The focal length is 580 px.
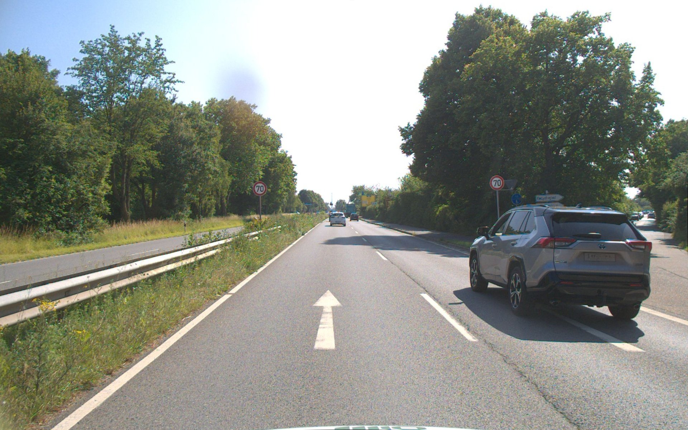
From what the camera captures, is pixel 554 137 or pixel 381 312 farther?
pixel 554 137

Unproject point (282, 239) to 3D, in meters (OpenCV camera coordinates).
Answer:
(-2.84, 1.14, 24.41)

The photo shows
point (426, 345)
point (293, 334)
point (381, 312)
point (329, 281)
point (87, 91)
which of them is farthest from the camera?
point (87, 91)

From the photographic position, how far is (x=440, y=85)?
126ft

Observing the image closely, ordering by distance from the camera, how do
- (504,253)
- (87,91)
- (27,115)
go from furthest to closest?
(87,91) → (27,115) → (504,253)

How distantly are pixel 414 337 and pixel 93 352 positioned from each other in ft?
12.1

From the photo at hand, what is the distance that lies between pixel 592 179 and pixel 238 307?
27.4 meters

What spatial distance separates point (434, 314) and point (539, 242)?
73.4 inches

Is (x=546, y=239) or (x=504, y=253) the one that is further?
(x=504, y=253)

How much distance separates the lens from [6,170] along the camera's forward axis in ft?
90.3

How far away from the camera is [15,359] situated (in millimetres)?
5014

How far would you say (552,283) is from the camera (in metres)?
7.70

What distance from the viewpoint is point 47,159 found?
1171 inches

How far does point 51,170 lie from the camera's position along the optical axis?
2880 cm

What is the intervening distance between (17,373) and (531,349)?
16.9 ft

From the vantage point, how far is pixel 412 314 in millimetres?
8824

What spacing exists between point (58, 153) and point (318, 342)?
29.0 metres

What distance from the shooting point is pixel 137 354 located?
6125mm

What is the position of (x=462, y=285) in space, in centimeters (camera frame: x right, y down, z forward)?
(246, 153, 1258)

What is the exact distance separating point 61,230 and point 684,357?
31.0 meters

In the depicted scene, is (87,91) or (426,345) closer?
(426,345)

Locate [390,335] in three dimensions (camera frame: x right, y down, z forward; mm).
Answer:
(519, 1508, 7368)

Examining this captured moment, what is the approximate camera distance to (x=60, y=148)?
29.2 m
